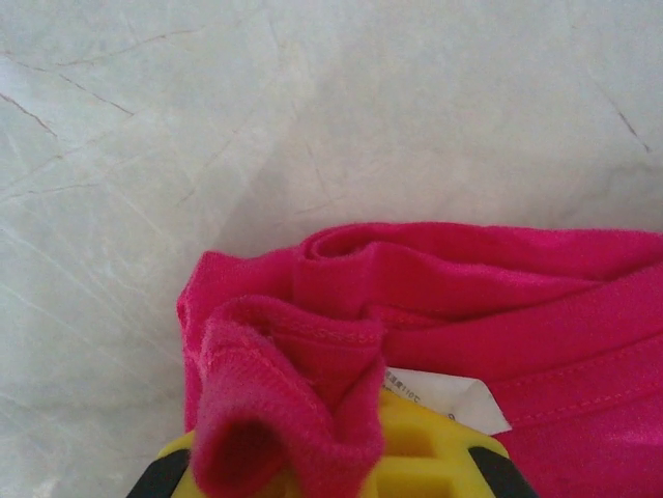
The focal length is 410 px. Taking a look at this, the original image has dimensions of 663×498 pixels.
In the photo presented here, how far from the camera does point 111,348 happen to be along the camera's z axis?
3.84 inches

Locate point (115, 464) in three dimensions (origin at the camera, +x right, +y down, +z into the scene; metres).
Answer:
(-0.052, 0.053, 0.100)

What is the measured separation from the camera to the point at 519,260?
0.313 ft

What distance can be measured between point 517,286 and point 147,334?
0.09m

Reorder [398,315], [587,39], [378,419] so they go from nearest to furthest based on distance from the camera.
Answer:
[378,419]
[398,315]
[587,39]

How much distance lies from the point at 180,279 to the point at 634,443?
11.1 centimetres

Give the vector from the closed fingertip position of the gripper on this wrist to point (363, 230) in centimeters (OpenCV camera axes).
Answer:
(0.8, -4.0, 0.5)

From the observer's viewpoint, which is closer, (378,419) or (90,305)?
(378,419)

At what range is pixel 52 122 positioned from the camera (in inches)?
3.56

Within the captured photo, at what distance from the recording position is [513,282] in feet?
0.30

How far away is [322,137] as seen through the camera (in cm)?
10.5

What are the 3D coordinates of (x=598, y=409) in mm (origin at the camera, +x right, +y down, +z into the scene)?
(60, 35, 88)

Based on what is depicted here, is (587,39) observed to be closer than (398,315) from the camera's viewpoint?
No

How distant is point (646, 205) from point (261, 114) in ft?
0.41

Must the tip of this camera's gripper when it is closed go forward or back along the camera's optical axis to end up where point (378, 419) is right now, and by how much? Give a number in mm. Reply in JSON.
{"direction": "back", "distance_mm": 22}

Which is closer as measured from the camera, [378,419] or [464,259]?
[378,419]

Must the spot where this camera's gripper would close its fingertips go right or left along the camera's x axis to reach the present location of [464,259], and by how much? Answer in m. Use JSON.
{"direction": "right", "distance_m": 0.032}

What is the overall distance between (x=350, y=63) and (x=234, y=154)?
0.04 metres

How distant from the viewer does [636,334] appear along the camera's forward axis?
0.298 feet

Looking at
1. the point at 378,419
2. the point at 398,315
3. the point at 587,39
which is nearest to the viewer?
the point at 378,419

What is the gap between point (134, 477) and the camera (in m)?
0.10

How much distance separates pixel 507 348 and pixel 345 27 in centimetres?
8.7

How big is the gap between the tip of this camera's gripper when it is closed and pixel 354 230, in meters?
0.04

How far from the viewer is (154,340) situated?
0.10 metres

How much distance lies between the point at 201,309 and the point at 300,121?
0.172 ft

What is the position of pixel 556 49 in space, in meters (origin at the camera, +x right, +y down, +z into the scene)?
(0.068, -0.059, 0.118)

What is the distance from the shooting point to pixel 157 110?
0.10 m
